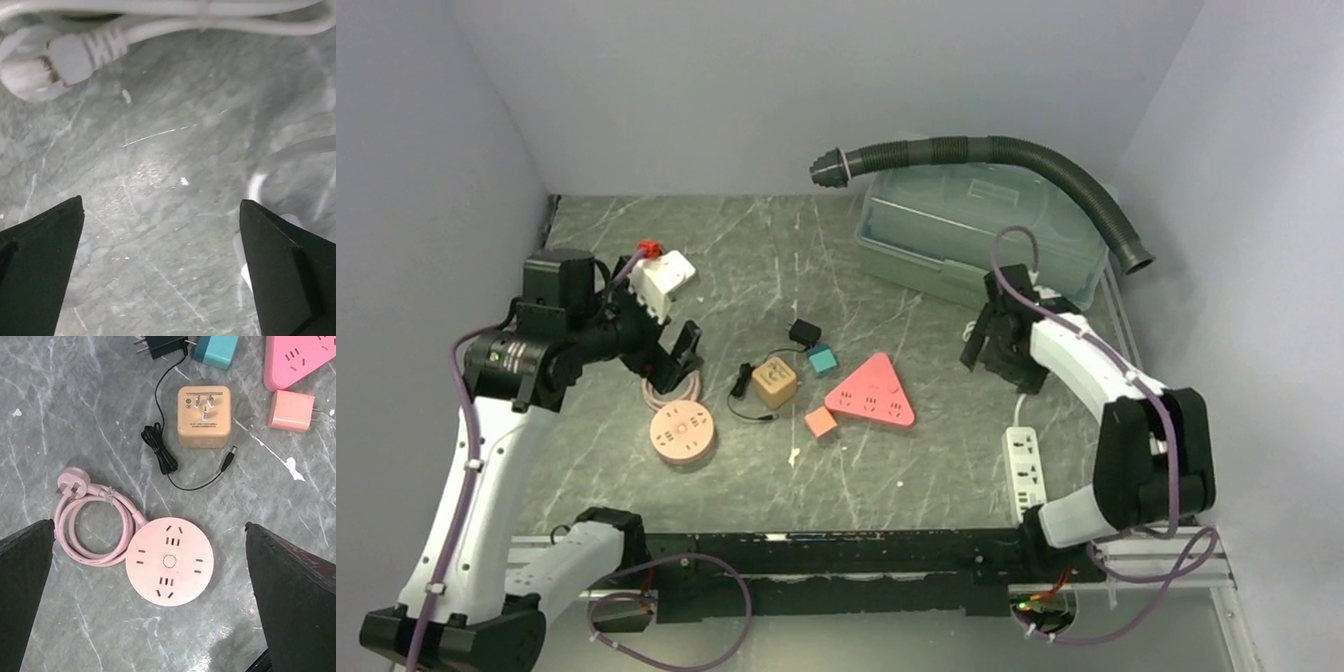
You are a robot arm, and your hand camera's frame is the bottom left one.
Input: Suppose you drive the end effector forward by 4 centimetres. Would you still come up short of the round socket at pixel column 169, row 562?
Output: yes
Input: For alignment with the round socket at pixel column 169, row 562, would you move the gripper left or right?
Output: right
